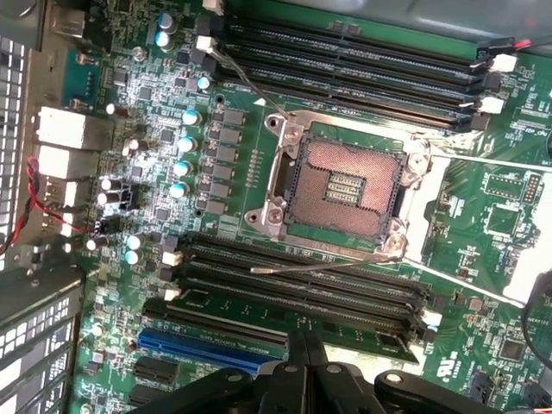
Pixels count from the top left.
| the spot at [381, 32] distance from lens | 18.0cm. |
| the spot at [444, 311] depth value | 20.1cm. |
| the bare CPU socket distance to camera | 19.5cm. |
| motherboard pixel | [483, 337] |
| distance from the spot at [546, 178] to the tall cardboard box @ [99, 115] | No tall cardboard box in view. |
